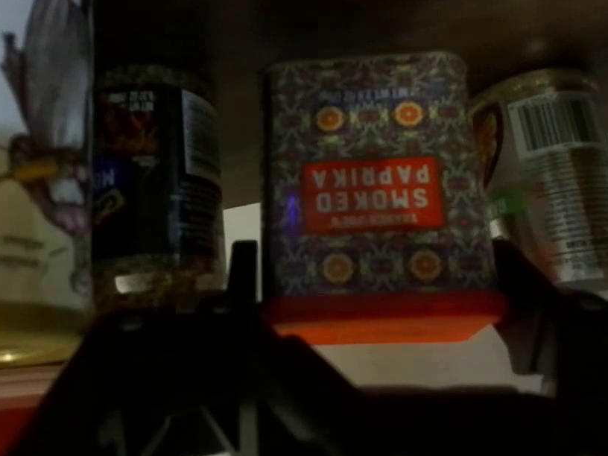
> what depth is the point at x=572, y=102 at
~0.222 m
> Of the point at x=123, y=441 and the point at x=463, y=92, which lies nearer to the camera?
the point at x=123, y=441
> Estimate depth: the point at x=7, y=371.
~0.166 m
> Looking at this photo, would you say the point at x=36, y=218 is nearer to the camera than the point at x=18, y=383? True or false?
true
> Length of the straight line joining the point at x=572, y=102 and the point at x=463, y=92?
~0.087 m
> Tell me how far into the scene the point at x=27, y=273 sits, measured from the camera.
~0.100 m
